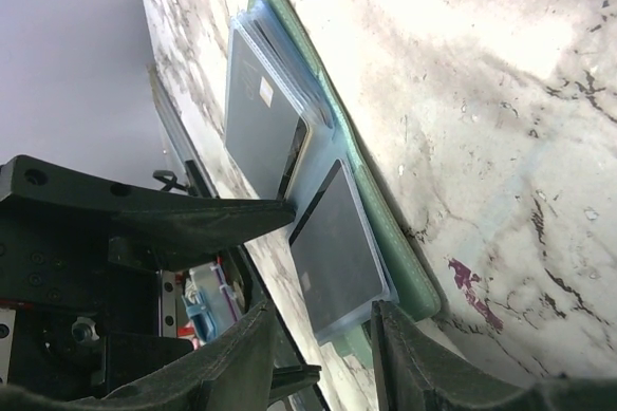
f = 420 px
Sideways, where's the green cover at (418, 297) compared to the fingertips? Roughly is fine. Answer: That's 32 millimeters to the right.
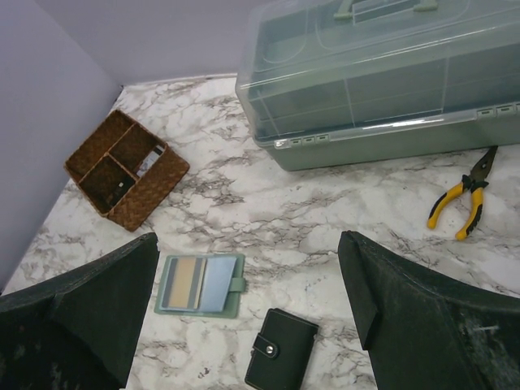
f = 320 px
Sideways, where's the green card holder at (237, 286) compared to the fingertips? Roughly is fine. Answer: That's 33 millimeters to the left.
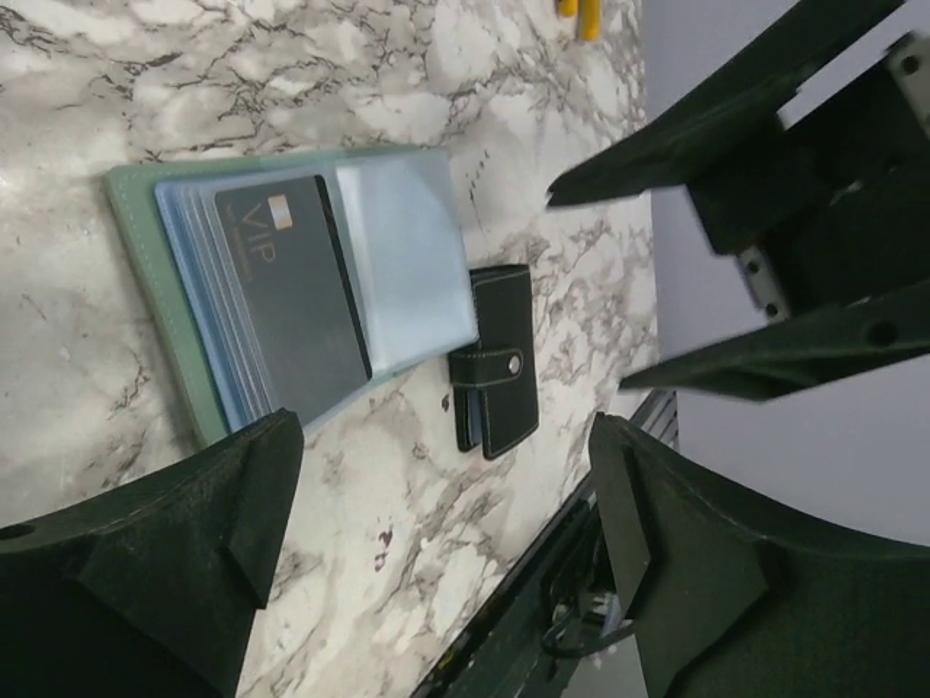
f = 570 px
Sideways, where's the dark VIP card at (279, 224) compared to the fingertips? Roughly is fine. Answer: That's 60 millimeters to the left.
